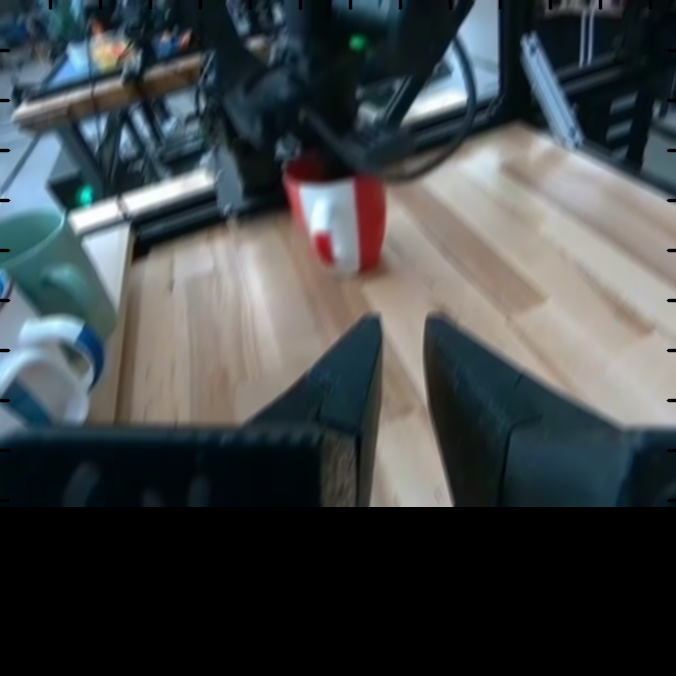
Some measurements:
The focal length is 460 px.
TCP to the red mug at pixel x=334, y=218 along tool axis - 284 mm
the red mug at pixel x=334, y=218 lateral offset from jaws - Left: 39 mm
